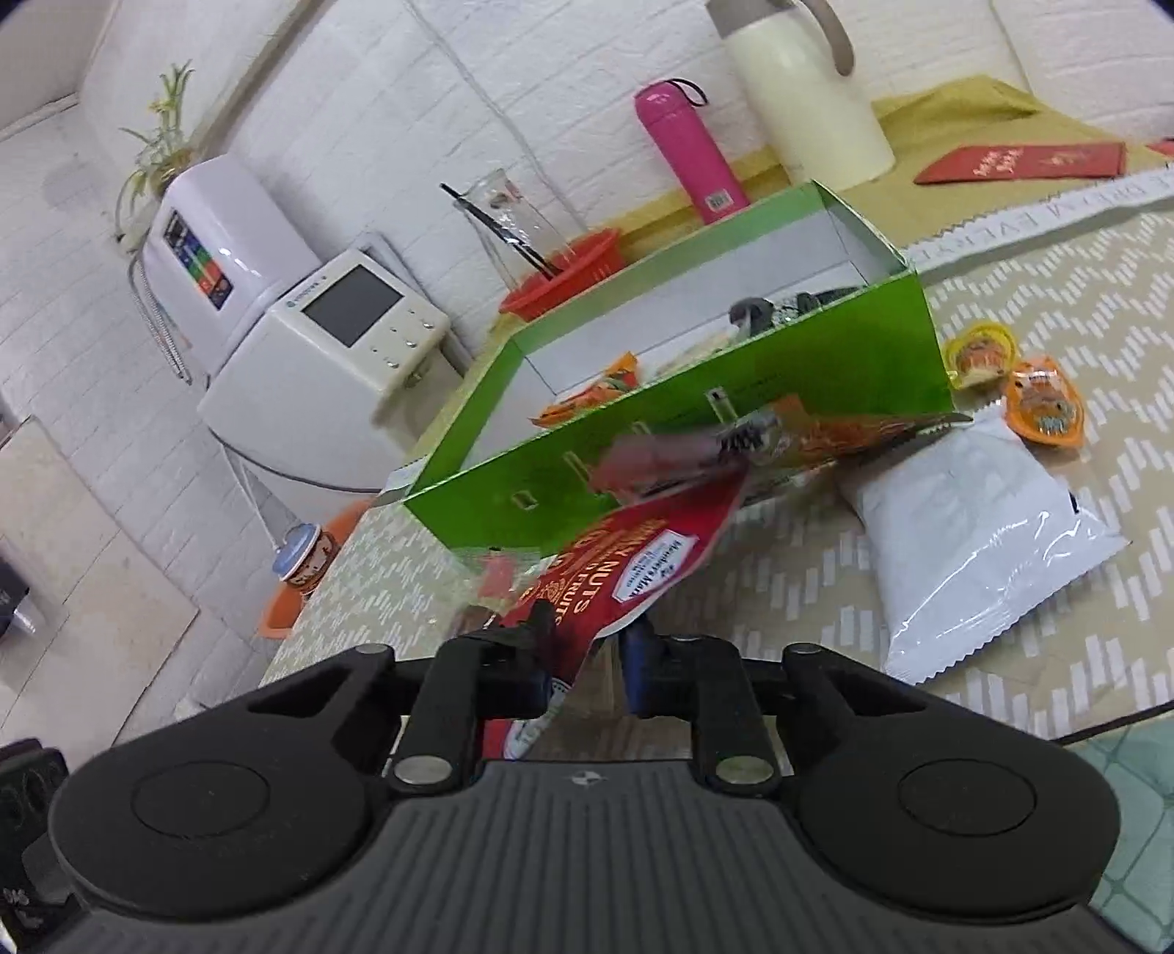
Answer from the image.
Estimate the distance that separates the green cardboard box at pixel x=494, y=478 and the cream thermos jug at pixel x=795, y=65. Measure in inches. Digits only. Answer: 20.1
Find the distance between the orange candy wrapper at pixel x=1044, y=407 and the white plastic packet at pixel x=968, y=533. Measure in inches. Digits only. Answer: 3.2
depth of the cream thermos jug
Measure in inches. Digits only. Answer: 16.1
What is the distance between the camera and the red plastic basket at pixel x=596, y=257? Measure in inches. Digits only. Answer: 23.2
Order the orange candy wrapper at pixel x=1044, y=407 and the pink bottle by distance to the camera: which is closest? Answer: orange candy wrapper
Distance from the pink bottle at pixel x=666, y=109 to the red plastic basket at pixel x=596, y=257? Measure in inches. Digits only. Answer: 7.8
